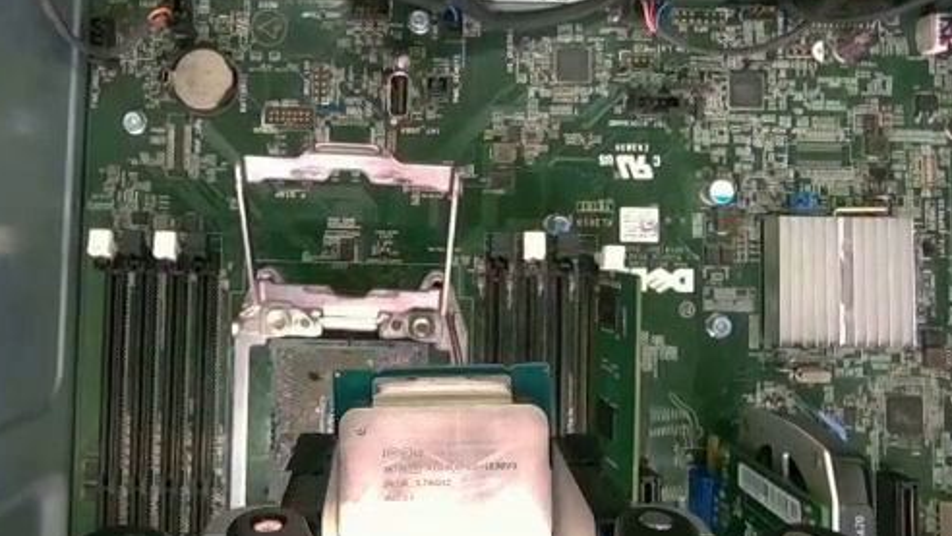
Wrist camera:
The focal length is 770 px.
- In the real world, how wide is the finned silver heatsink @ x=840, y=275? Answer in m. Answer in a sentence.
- To grasp the finned silver heatsink @ x=840, y=275, the gripper must open about 0.05 m.
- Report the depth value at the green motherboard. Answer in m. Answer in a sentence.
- The range from the camera to the green motherboard is 0.26 m.
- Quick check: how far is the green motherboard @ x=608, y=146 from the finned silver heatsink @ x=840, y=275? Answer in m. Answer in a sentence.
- The actual distance between the green motherboard @ x=608, y=146 and the finned silver heatsink @ x=840, y=275 is close to 0.08 m.
